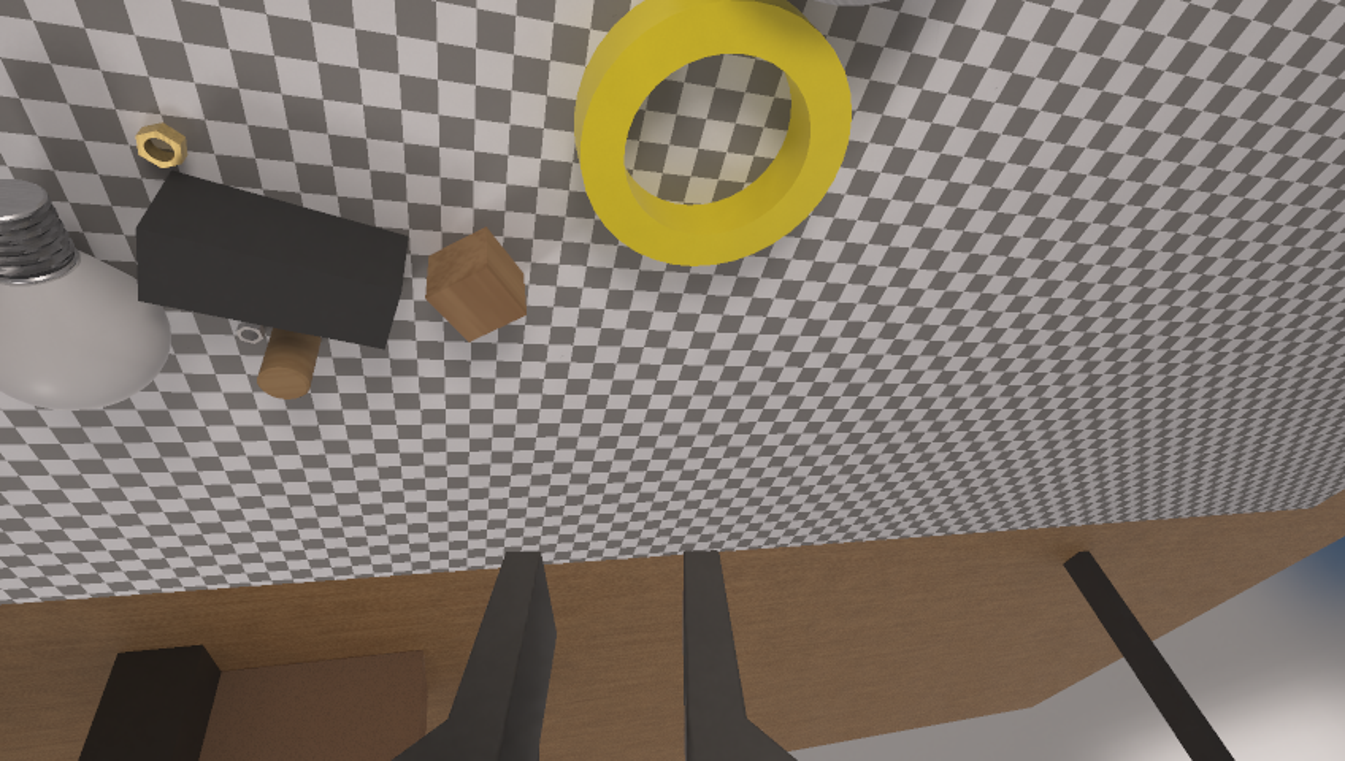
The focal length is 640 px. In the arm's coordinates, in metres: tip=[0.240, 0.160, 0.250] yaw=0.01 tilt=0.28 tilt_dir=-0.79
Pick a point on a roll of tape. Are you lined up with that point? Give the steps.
Roll of tape: pixel (663, 49)
Going straight down, the gripper lands at: (539, 87)
Offset right in the image: about 0.044 m
Offset up in the image: about 0.019 m
Image right, in the arm's axes = (cos(yaw), sin(yaw)) = (cos(0.01), sin(0.01)) = (1.000, 0.010)
Image up, in the arm's axes = (-sin(yaw), cos(yaw)) = (-0.010, 1.000)
Move = offset right * image right + offset up * image up = 0.044 * (1.000, 0.010) + 0.019 * (-0.010, 1.000) = (0.044, 0.019) m
Goal = tip + move = (0.240, 0.160) + (0.044, 0.019) = (0.284, 0.179) m
Distance to move = sqrt(0.044^2 + 0.019^2) = 0.048 m
Lined up (within 0.02 m)? 0.048 >= 0.02, so no
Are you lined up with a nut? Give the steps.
Nut: pixel (156, 152)
Going straight down, the gripper lands at: (539, 87)
Offset right in the image: about -0.140 m
Offset up in the image: about -0.010 m
Image right, in the arm's axes = (cos(yaw), sin(yaw)) = (cos(0.01), sin(0.01)) = (1.000, 0.010)
Image up, in the arm's axes = (-sin(yaw), cos(yaw)) = (-0.010, 1.000)
Move = offset right * image right + offset up * image up = -0.140 * (1.000, 0.010) + (-0.010) * (-0.010, 1.000) = (-0.140, -0.011) m
Goal = tip + move = (0.240, 0.160) + (-0.140, -0.011) = (0.100, 0.149) m
Distance to move = sqrt((-0.140)^2 + (-0.011)^2) = 0.140 m
Lined up (within 0.02 m)? 0.140 >= 0.02, so no
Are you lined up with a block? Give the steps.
Block: pixel (476, 286)
Going straight down, the gripper lands at: (539, 87)
Offset right in the image: about -0.039 m
Offset up in the image: about -0.067 m
Image right, in the arm's axes = (cos(yaw), sin(yaw)) = (cos(0.01), sin(0.01)) = (1.000, 0.010)
Image up, in the arm's axes = (-sin(yaw), cos(yaw)) = (-0.010, 1.000)
Move = offset right * image right + offset up * image up = -0.039 * (1.000, 0.010) + (-0.067) * (-0.010, 1.000) = (-0.038, -0.067) m
Goal = tip + move = (0.240, 0.160) + (-0.038, -0.067) = (0.202, 0.093) m
Distance to move = sqrt((-0.038)^2 + (-0.067)^2) = 0.077 m
Lined up (within 0.02 m)? 0.077 >= 0.02, so no
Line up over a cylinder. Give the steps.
Cylinder: pixel (289, 363)
Going straight down, the gripper lands at: (539, 87)
Offset right in the image: about -0.126 m
Offset up in the image: about -0.097 m
Image right, in the arm's axes = (cos(yaw), sin(yaw)) = (cos(0.01), sin(0.01)) = (1.000, 0.010)
Image up, in the arm's axes = (-sin(yaw), cos(yaw)) = (-0.010, 1.000)
Move = offset right * image right + offset up * image up = -0.126 * (1.000, 0.010) + (-0.097) * (-0.010, 1.000) = (-0.125, -0.098) m
Goal = tip + move = (0.240, 0.160) + (-0.125, -0.098) = (0.115, 0.062) m
Distance to move = sqrt((-0.125)^2 + (-0.098)^2) = 0.159 m
Lined up before moving (within 0.02 m)? 0.159 >= 0.02, so no
